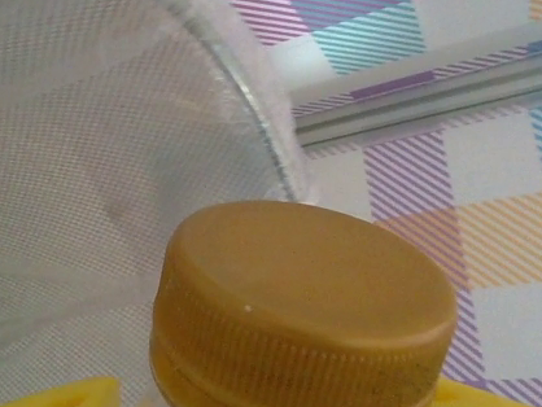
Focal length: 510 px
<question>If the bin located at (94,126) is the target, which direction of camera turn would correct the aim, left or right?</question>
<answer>left</answer>
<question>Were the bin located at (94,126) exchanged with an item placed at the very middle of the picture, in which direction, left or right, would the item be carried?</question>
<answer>left</answer>
